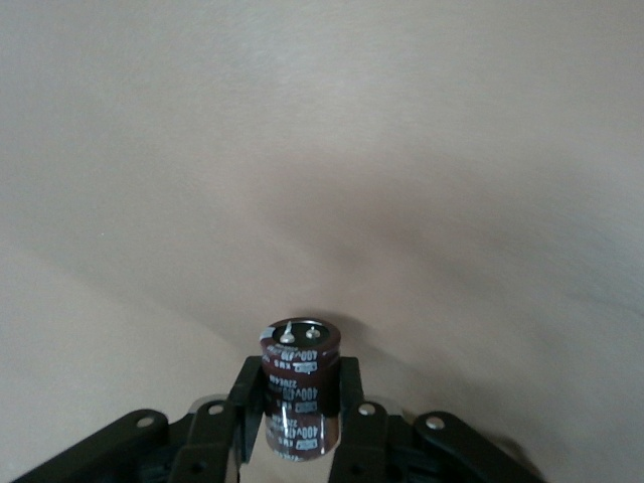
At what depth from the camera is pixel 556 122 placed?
13.9 cm

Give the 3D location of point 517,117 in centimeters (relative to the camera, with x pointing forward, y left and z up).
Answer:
(14.1, -7.0, 4.7)

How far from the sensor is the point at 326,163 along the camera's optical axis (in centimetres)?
15.8

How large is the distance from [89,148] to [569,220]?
20.6 cm

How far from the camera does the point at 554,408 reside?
0.536ft

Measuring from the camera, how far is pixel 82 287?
0.197m

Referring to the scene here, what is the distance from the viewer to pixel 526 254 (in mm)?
151

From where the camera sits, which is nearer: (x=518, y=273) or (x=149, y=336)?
(x=518, y=273)

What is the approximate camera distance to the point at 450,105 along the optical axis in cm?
14.4

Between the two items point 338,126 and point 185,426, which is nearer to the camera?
point 185,426

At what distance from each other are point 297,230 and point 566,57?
117mm

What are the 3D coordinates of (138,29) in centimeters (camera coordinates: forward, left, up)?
(16.0, 7.8, 9.0)

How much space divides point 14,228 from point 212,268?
0.109 m

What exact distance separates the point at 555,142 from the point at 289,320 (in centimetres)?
12.1

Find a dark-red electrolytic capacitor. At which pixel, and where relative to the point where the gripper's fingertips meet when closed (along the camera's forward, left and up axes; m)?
(298, 401), offset (-0.026, -0.001, 0.007)

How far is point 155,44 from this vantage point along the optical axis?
16.0cm

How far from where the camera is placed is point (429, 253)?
0.159 meters

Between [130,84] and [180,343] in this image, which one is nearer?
[130,84]
